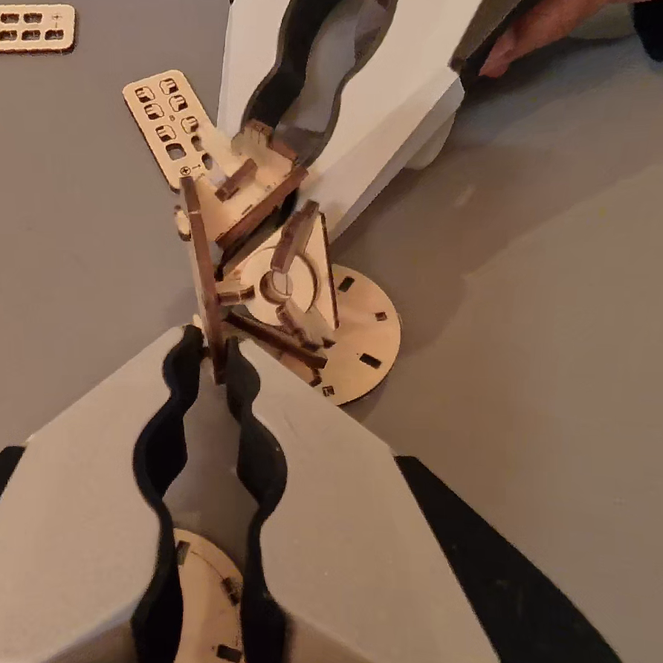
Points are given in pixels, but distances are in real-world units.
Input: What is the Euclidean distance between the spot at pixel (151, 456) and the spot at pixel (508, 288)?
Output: 15.6 centimeters.
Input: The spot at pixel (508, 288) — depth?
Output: 21.9 centimeters.
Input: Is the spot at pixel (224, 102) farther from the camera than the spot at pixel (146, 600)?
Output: Yes.
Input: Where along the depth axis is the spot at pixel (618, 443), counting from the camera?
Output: 19.9 centimeters.
